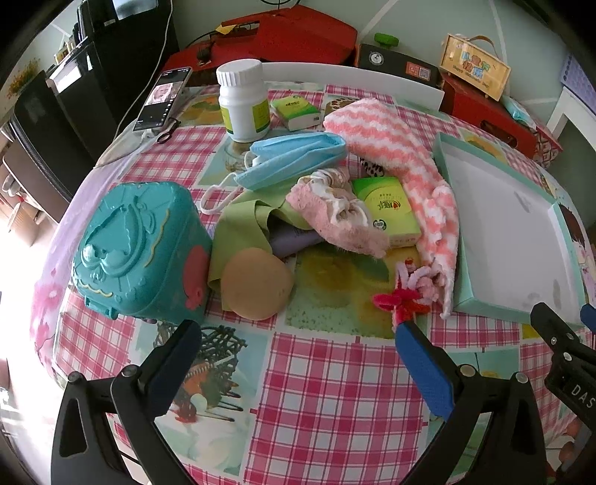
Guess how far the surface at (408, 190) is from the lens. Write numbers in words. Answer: one hundred eighty-three millimetres
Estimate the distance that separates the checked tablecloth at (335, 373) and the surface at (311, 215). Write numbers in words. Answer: one hundred eleven millimetres
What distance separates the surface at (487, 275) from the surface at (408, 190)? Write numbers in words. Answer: one hundred twenty millimetres
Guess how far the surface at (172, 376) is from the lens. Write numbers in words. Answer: seventy-two millimetres
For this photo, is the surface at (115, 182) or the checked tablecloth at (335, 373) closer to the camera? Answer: the checked tablecloth at (335, 373)
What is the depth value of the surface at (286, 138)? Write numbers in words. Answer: one hundred sixty-five millimetres
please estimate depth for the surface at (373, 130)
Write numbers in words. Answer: one hundred seventy-six millimetres
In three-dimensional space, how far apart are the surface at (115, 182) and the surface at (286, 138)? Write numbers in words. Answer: two hundred fifty-two millimetres
